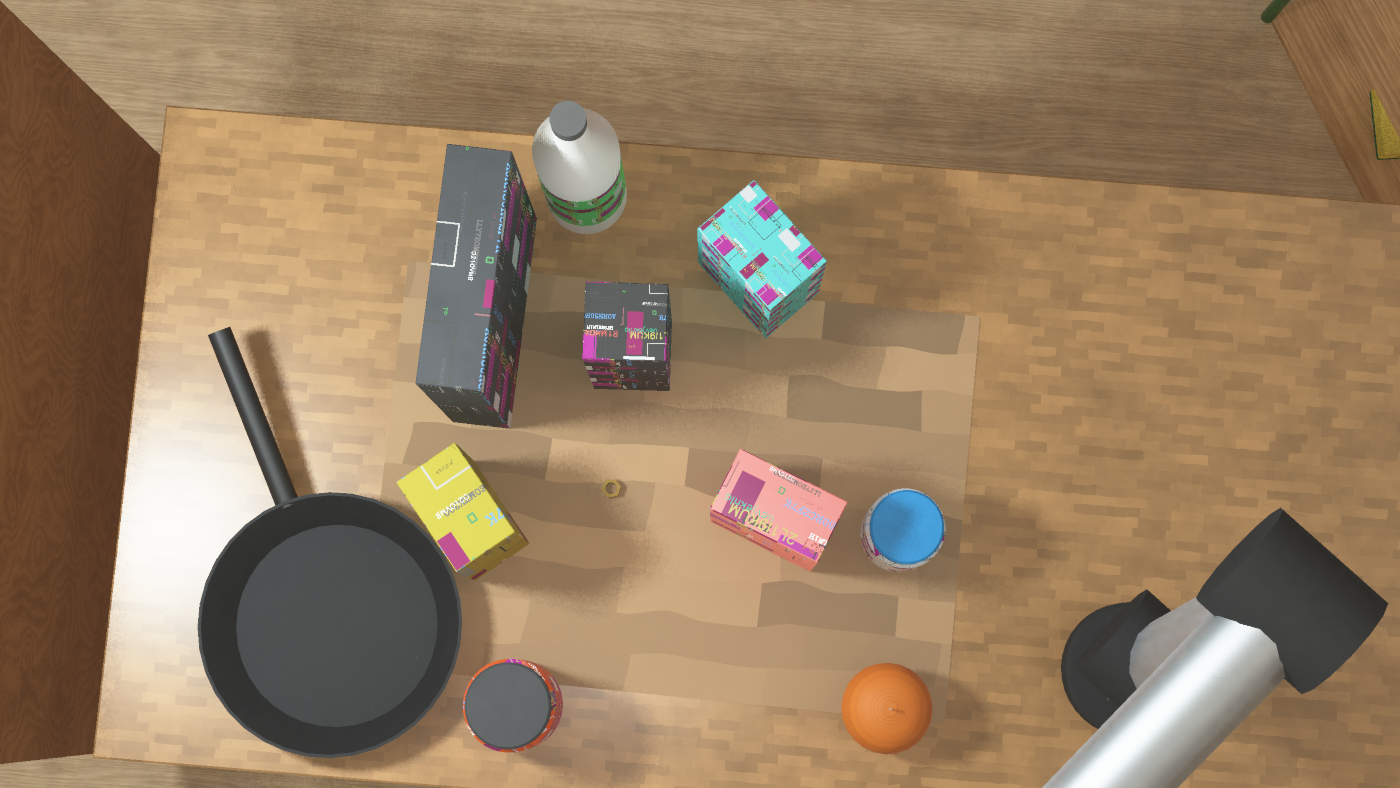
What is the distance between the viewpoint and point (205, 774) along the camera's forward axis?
288.8 cm

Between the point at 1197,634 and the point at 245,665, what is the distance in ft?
2.953

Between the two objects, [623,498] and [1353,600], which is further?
[623,498]

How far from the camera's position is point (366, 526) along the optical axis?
217.7 centimetres

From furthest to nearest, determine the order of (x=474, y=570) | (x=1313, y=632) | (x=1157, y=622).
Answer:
1. (x=474, y=570)
2. (x=1157, y=622)
3. (x=1313, y=632)

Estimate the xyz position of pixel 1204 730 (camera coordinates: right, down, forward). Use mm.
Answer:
(368, 246, 1715)

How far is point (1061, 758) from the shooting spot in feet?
7.077

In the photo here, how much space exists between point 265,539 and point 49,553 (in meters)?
0.224

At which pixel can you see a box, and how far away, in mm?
(462, 512), 2018 mm

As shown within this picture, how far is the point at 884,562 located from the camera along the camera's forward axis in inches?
82.74

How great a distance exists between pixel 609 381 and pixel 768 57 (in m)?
0.966

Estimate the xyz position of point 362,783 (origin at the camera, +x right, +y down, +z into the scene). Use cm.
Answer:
(-41.4, 47.8, 288.6)

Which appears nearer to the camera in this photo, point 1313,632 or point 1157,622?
point 1313,632

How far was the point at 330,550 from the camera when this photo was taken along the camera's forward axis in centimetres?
217.8

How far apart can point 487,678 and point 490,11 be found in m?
1.213

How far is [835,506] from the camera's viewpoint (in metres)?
2.022

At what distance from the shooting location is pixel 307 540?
2180 millimetres

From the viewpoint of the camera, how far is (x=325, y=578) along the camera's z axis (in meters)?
2.175
